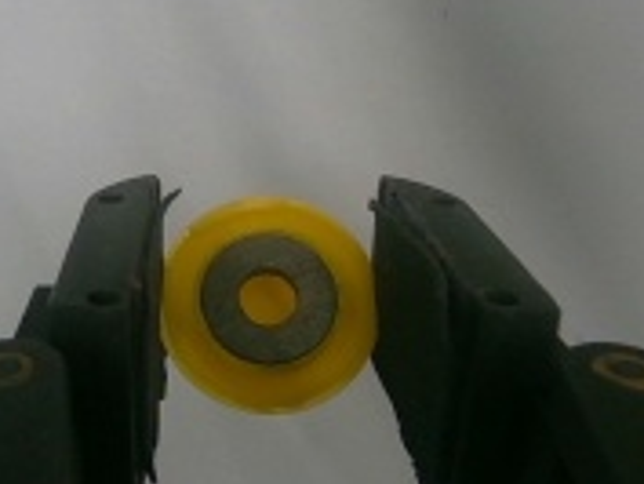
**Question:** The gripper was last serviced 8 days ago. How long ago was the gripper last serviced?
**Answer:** 8 days ago

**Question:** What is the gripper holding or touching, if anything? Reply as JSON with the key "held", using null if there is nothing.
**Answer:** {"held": "yellow round object with a grey ring in its middle"}

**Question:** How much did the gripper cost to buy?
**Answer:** I can't tell the gripper's price from the photo.

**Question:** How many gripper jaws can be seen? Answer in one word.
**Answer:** Two

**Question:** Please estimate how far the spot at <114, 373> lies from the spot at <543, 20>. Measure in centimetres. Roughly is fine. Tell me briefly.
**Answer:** Between the spot at <114, 373> and the spot at <543, 20>, the distance is 13 cm.

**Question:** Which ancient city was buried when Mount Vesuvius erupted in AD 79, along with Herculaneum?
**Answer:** Pompeii was buried along with Herculaneum in that eruption.

